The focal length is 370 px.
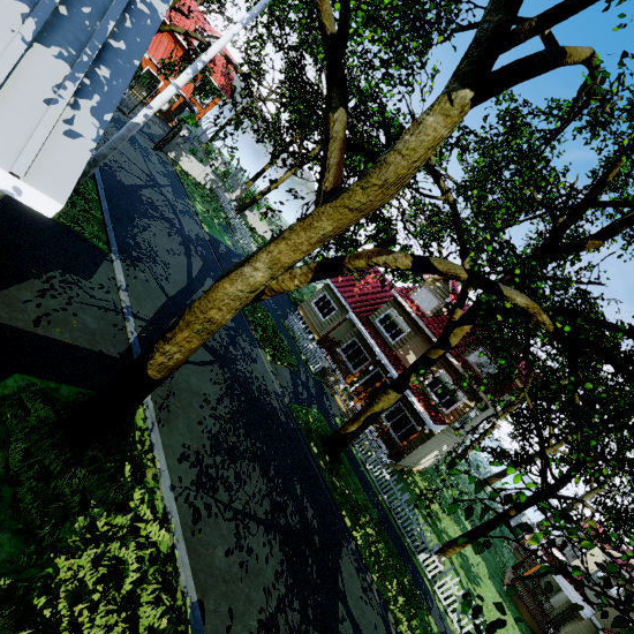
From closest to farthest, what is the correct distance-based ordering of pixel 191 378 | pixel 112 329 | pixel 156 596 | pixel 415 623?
1. pixel 156 596
2. pixel 112 329
3. pixel 191 378
4. pixel 415 623

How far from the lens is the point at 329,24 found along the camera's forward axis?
5.57 m

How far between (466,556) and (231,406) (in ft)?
59.0

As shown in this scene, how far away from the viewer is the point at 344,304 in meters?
26.0

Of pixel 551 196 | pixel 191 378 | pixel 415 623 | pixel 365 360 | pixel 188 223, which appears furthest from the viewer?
pixel 365 360

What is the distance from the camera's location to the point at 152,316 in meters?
10.9

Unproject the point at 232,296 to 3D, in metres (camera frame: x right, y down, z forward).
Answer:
(-1.17, -0.29, 5.16)

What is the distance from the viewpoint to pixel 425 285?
74.3ft

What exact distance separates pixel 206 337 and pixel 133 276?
7365mm

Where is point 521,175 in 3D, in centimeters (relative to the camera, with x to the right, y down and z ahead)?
(852, -589, 1479)

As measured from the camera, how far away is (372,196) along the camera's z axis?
4.74 metres

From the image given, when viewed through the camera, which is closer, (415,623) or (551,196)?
(415,623)

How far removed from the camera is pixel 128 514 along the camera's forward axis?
6264mm

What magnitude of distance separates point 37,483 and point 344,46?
296 inches

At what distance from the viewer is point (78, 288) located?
8844 mm

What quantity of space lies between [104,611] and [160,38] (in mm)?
41055

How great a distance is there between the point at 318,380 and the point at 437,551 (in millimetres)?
9089

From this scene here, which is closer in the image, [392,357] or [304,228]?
[304,228]

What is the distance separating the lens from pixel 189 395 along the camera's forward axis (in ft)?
32.2

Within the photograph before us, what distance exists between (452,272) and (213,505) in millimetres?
6709

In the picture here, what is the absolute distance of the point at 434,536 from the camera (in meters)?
18.2

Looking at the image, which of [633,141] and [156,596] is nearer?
[156,596]

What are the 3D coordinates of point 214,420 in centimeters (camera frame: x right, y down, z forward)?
(-269, 271, 1003)
